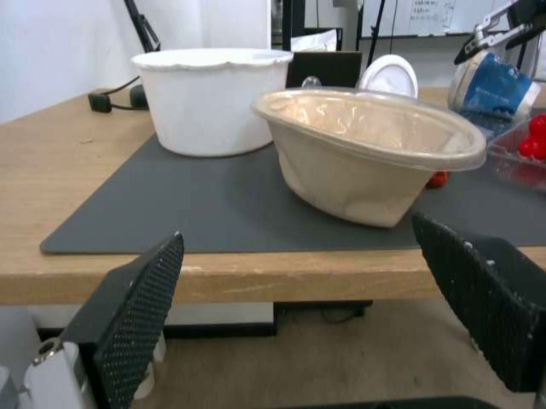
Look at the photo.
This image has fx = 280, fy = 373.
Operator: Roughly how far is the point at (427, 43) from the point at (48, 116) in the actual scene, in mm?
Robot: about 2890 mm
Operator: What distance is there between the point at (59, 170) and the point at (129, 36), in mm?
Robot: about 512 mm
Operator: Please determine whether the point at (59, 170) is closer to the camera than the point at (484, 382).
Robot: yep
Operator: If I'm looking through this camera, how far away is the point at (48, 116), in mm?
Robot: about 560 mm
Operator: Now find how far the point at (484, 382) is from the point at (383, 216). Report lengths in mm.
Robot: about 1091 mm
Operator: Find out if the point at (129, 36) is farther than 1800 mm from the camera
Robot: nope
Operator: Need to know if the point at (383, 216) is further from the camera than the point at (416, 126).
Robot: nope
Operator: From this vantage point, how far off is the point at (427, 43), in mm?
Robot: about 2505 mm
